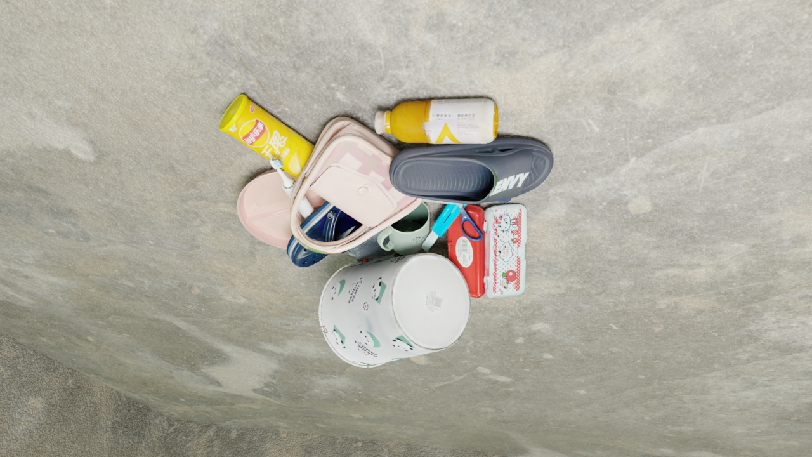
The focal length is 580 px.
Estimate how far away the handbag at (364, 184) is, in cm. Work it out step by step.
Edge pixels: (290, 218), (398, 150)
True size parallel to the image plane ≈ 22.1 cm
Size in the image = √((398 - 290)² + (218 - 150)²) = 128 px
Distance = focal length · true size / size in the image = 580 · 22.1 / 128 = 100.1 cm
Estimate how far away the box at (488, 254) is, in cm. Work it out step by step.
Edge pixels: (493, 205), (493, 297)
True size parallel to the image plane ≈ 18.1 cm
Size in the image = 297 - 205 = 92 px
Distance = focal length · true size / size in the image = 580 · 18.1 / 92 = 114.1 cm
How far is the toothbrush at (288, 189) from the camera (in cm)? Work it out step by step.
Edge pixels: (270, 158), (309, 215)
True size parallel to the image plane ≈ 12.4 cm
Size in the image = √((309 - 270)² + (215 - 158)²) = 69 px
Distance = focal length · true size / size in the image = 580 · 12.4 / 69 = 104.2 cm
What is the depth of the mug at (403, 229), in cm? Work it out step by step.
Edge pixels: (380, 247), (429, 212)
True size parallel to the image plane ≈ 12.0 cm
Size in the image = √((429 - 380)² + (247 - 212)²) = 60 px
Distance = focal length · true size / size in the image = 580 · 12.0 / 60 = 116.0 cm
